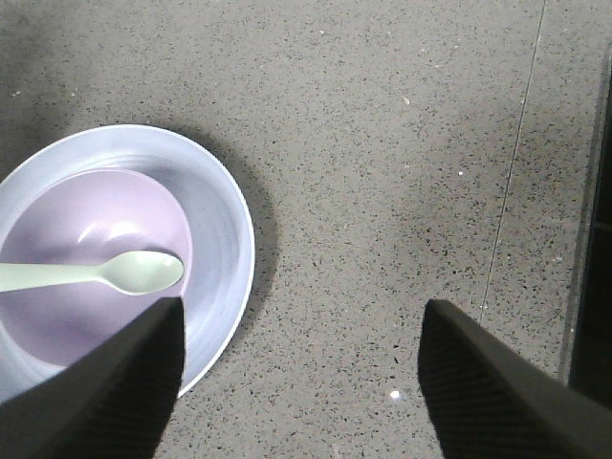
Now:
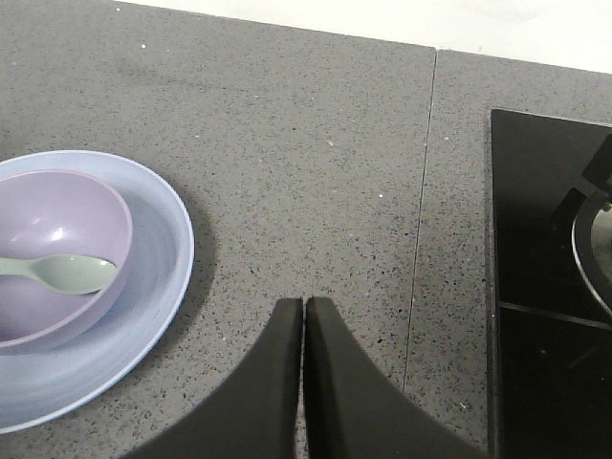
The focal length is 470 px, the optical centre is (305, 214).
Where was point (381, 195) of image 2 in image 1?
[461, 172]
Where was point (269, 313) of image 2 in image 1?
[331, 312]
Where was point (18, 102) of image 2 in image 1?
[71, 46]
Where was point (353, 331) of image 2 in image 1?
[416, 338]
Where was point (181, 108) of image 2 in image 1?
[238, 51]
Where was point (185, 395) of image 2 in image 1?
[252, 391]
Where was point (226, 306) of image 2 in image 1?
[288, 302]
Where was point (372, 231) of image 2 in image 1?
[446, 221]
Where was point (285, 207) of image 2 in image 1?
[351, 187]
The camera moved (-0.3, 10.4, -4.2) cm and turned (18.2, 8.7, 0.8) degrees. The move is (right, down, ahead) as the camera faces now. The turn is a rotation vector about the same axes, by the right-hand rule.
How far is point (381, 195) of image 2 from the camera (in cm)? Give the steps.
Match in image 1: (461, 172)
Lens distortion: small
Without the rotation = (461, 172) rotated by (-18.2, -8.7, -0.8) degrees = (387, 321)
Parallax in y = 321 − 195 = 126 px
Pixels from centre = 321 − 214 = 107 px
Depth = (focal length × move down − pixels from centre × move ahead) ÷ parallax = (470 × 10.4 − 107 × (-4.2)) ÷ 126 = (4888 − (-449.4)) ÷ 126 = 5337.4 ÷ 126 = 42.4 cm
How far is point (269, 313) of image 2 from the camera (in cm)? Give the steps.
Match in image 1: (331, 312)
Lens distortion: small
Without the rotation = (331, 312) rotated by (-18.2, -8.7, -0.8) degrees = (260, 486)
Parallax in y = 486 − 313 = 173 px
Pixels from centre = 486 − 214 = 272 px
Depth = (focal length × move down − pixels from centre × move ahead) ÷ parallax = (470 × 10.4 − 272 × (-4.2)) ÷ 173 = (4888 − (-1142.4)) ÷ 173 = 6030.4 ÷ 173 = 34.9 cm
